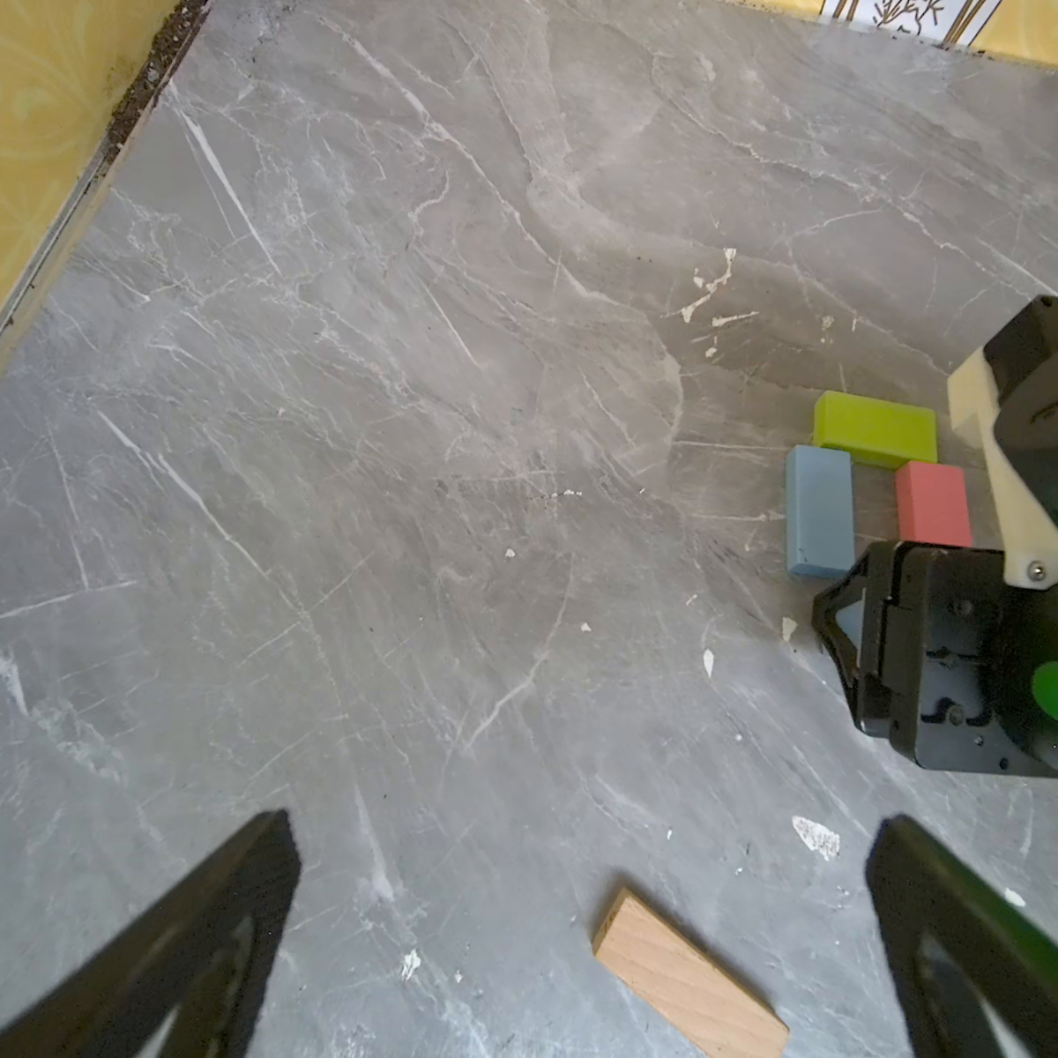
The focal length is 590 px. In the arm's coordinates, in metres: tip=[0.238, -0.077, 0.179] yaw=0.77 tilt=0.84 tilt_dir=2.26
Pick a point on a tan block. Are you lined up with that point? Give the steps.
Tan block: pixel (687, 979)
Going straight down, the gripper lands at: (537, 792)
Error right in the picture ≈ 0.057 m
Error up in the picture ≈ -0.062 m
Picture right, in the arm's axes = (cos(yaw), sin(yaw)) = (cos(0.77), sin(0.77)) = (0.718, 0.696)
Picture up, in the arm's axes = (-sin(yaw), cos(yaw)) = (-0.696, 0.718)
Move = error right * picture right + error up * picture up = 0.057 * (0.718, 0.696) + (-0.062) * (-0.696, 0.718) = (0.084, -0.005) m
Goal = tip + move = (0.238, -0.077) + (0.084, -0.005) = (0.322, -0.082) m
Length of the move = sqrt(0.084^2 + (-0.005)^2) = 0.084 m
Lined up (within 0.02 m)? 0.084 >= 0.02, so no
